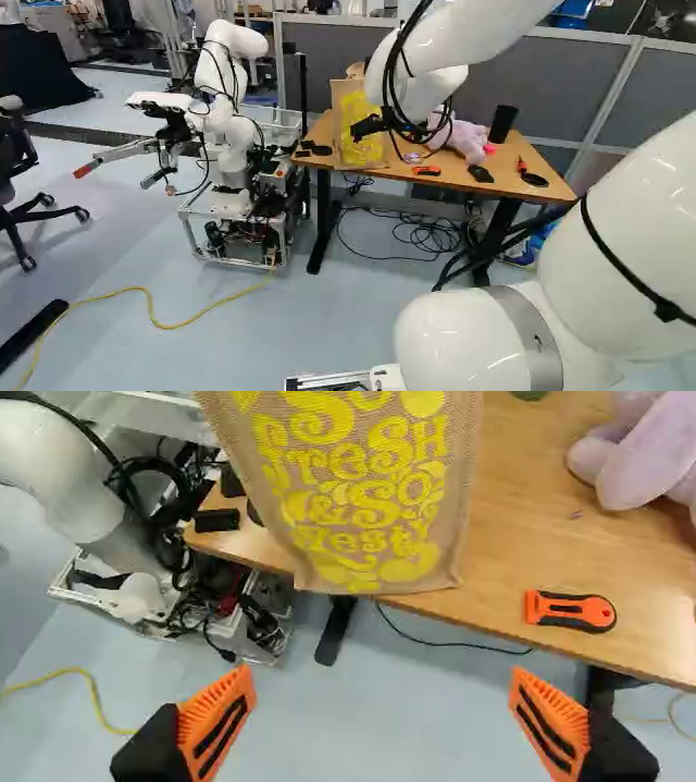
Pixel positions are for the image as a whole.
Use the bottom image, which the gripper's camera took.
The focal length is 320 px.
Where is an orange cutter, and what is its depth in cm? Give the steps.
Location: (572, 610)
Endpoints: (523, 608), (616, 616)
Size in pixels = √((616 − 523)² + (616 − 608)²) = 93 px
True size ≈ 11.0 cm
Distance = focal length × true size / size in pixels = 320 × 11.0 / 93 = 37.8 cm
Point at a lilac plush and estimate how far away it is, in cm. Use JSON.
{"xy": [691, 455], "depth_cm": 36.3}
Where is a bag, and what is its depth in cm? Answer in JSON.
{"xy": [374, 450], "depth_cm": 25.4}
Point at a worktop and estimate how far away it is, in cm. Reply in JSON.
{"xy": [514, 549], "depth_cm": 45.1}
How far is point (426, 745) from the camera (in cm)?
99.7
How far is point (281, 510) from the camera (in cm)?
31.0
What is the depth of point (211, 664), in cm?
113.4
